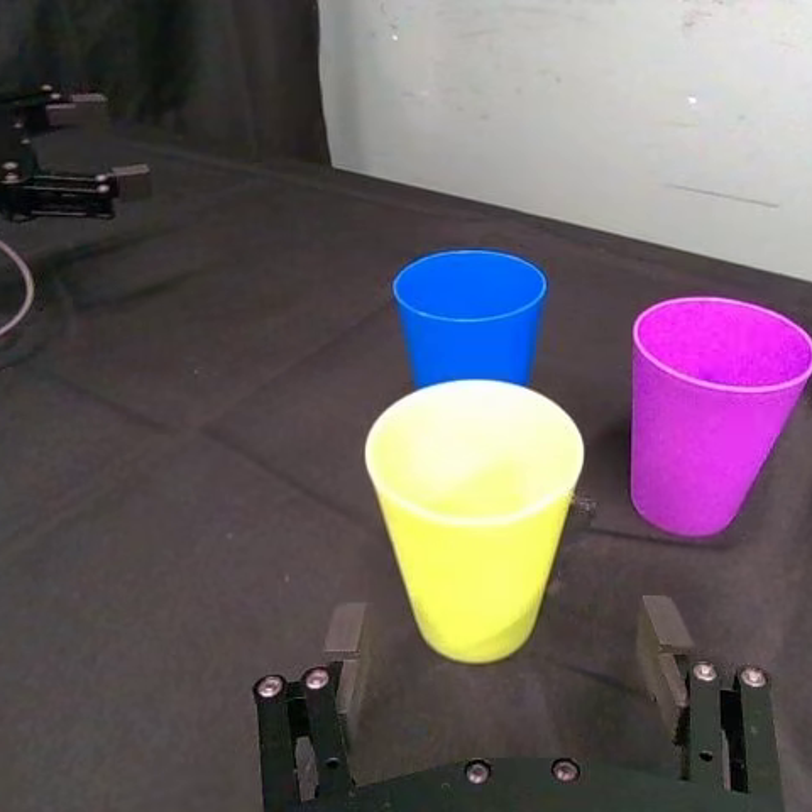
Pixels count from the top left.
**Check whether the width of the yellow-green cup near x=472, y=460 is under 30 mm.**
No

**Can I get the width of the purple cup near x=723, y=367?**
Approximately 53 mm

**Give me the range from the camera to the yellow-green cup near x=472, y=460.**
Approximately 235 mm

